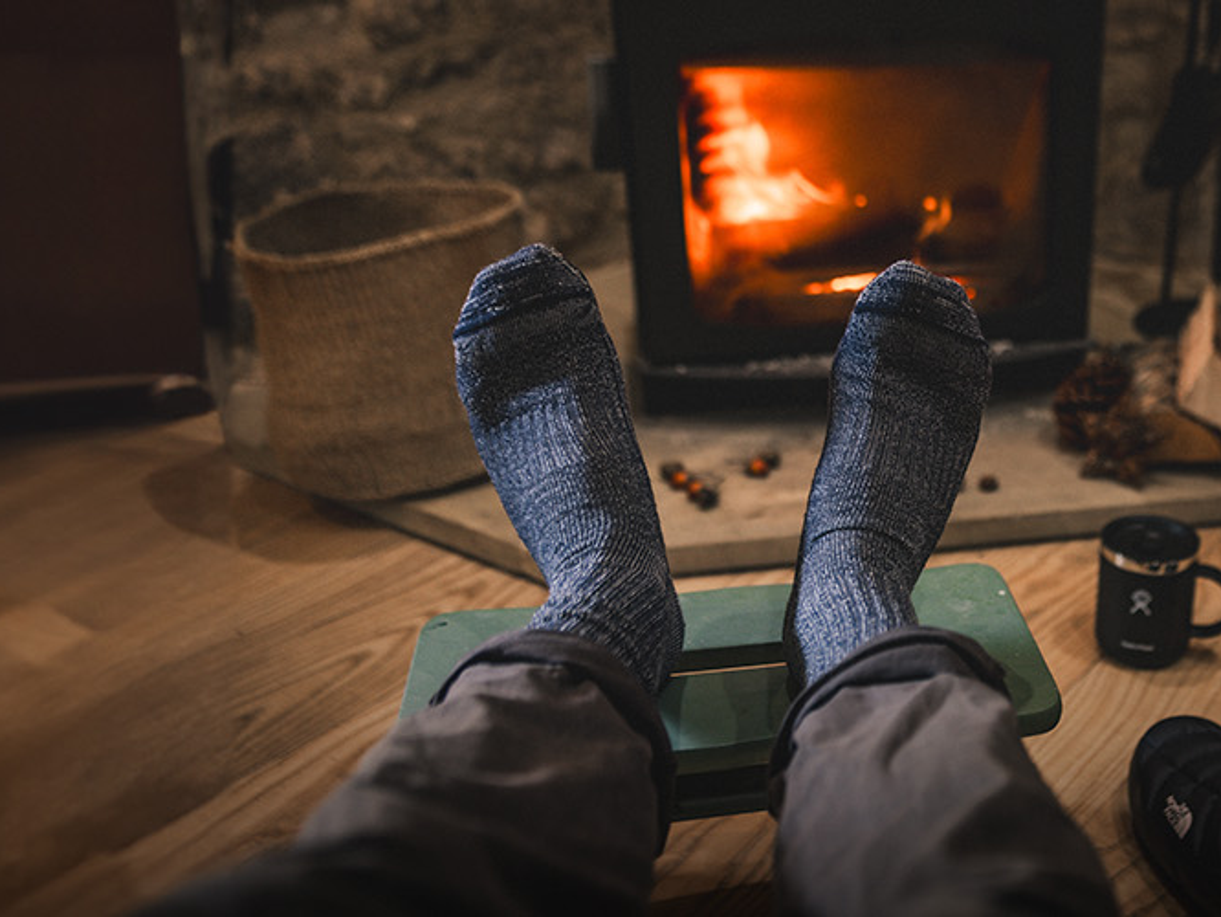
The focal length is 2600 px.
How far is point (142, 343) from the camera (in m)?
2.290
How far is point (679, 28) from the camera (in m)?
2.053
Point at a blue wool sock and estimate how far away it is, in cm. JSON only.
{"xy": [567, 459], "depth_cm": 155.0}
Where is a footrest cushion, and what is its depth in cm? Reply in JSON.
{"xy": [758, 673], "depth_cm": 155.5}
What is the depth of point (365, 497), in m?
2.029
